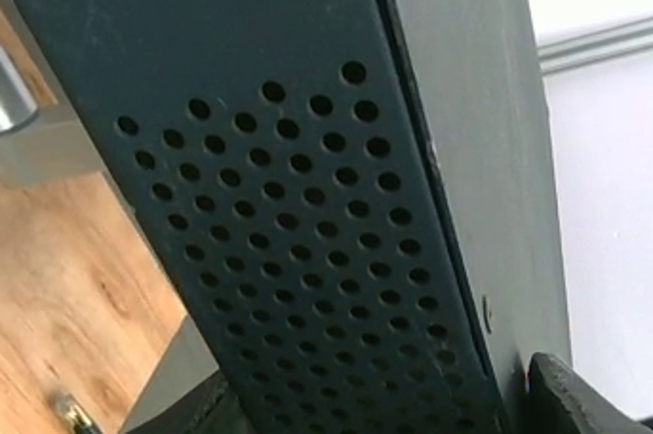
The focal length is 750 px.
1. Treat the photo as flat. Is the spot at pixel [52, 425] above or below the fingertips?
below
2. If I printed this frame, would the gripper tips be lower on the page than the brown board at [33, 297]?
yes
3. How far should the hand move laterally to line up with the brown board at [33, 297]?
left by 20.8 centimeters
